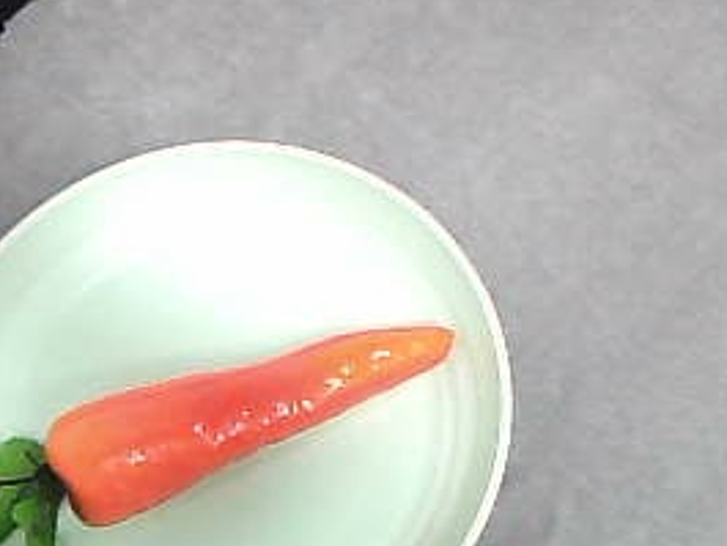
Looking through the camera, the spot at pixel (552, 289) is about 45.2 cm away.
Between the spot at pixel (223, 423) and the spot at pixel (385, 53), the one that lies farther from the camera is the spot at pixel (385, 53).
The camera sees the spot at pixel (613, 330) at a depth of 44.4 cm.
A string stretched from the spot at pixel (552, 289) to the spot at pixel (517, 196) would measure 4.1 cm.
